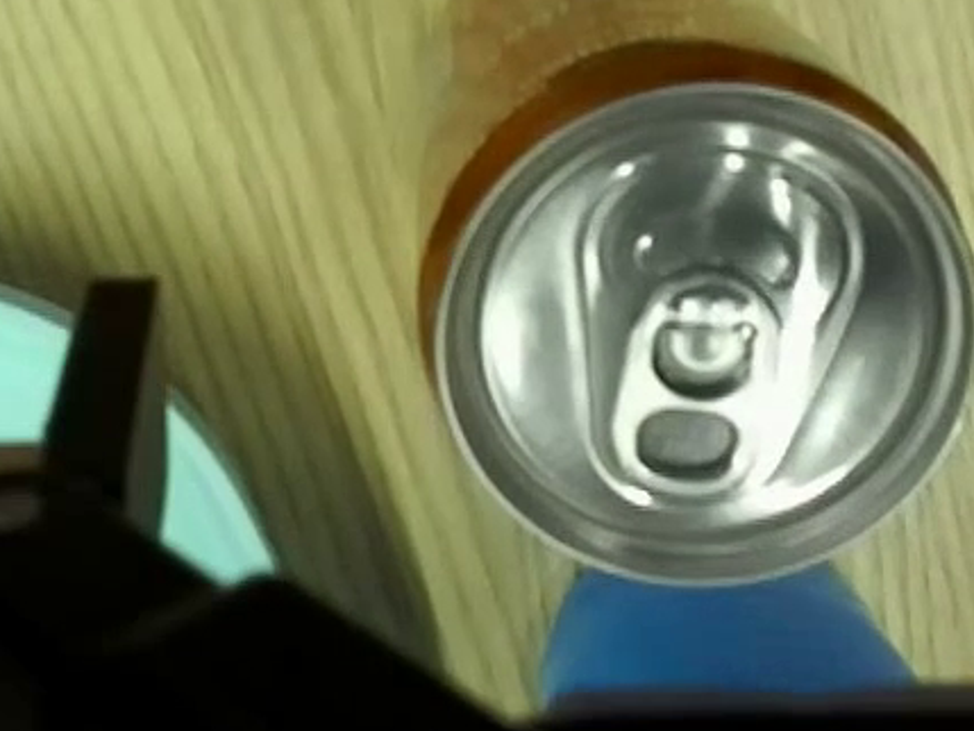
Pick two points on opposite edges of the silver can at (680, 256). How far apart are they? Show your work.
True size ≈ 5.2 cm
Edge pixels: (431, 233), (971, 283)
Apparent size = sqrt((971 - 431)^2 + (283 - 233)^2) = 542 px
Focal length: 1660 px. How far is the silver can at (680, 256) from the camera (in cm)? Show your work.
Distance from the camera = focal length * true size / apparent size = 1660 * 5.2 / 542 = 15.9 cm
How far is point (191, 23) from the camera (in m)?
0.27
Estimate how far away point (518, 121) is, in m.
0.17
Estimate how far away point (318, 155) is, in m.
0.27
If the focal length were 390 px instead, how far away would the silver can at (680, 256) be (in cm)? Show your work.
Distance from the camera = focal length * true size / apparent size = 390 * 5.2 / 542 = 3.7 cm
